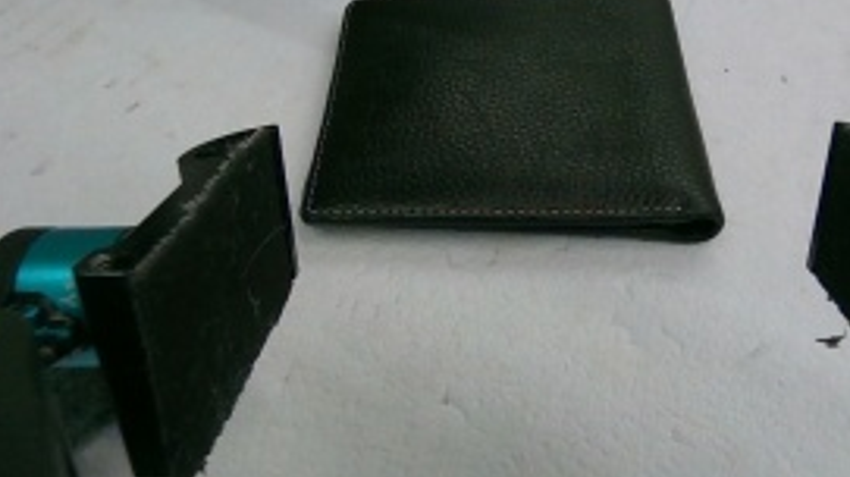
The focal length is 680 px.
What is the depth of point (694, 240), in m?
0.191
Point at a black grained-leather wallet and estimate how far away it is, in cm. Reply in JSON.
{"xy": [509, 108], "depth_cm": 20.2}
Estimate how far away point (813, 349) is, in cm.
17.1
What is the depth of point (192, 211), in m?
0.078
